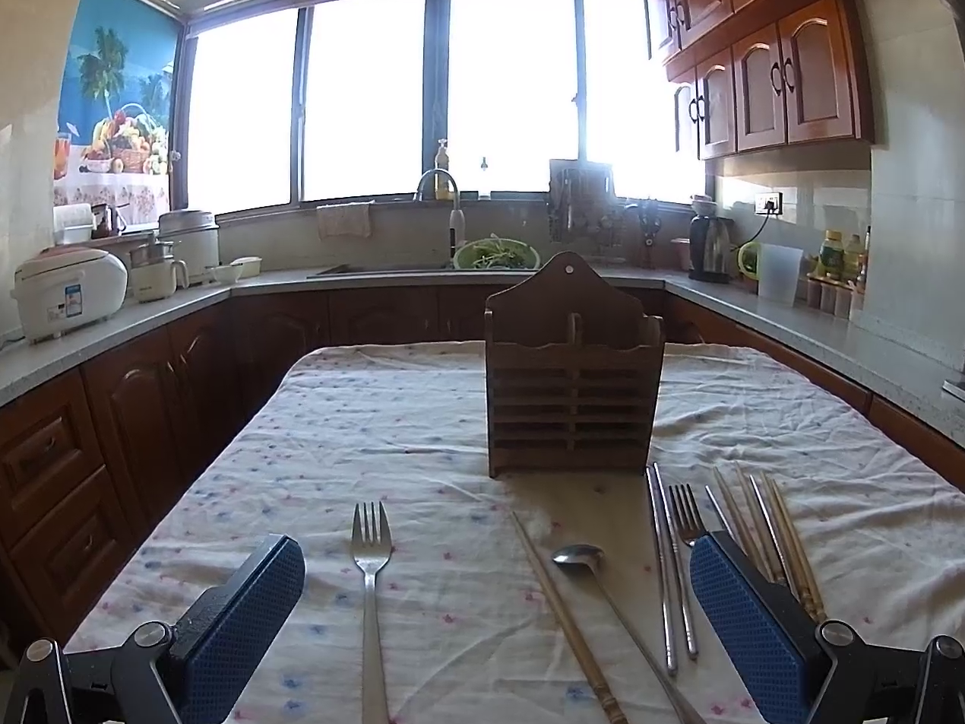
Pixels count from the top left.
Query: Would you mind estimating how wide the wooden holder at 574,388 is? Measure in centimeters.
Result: about 14.4 cm
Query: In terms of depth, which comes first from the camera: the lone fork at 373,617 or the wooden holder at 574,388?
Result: the lone fork
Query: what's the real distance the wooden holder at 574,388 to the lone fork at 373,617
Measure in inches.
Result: about 9.0 in
